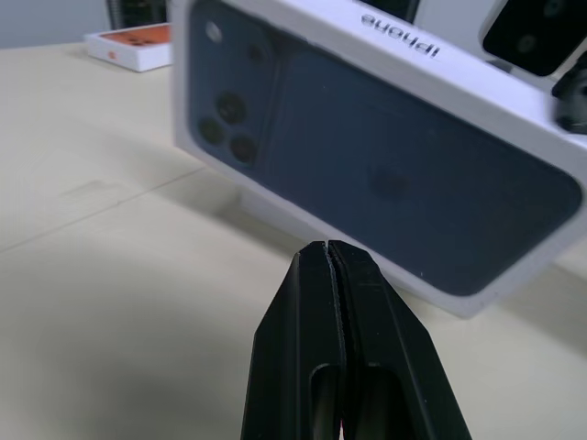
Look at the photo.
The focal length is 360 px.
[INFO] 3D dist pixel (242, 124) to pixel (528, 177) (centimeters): 13
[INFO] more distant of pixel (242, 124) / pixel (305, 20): pixel (242, 124)
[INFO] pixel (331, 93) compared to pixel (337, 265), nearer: pixel (337, 265)
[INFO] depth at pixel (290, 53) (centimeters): 15
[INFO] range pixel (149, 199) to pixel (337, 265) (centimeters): 24
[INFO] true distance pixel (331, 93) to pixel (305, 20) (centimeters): 3
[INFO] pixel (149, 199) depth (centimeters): 28
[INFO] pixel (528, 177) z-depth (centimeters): 14
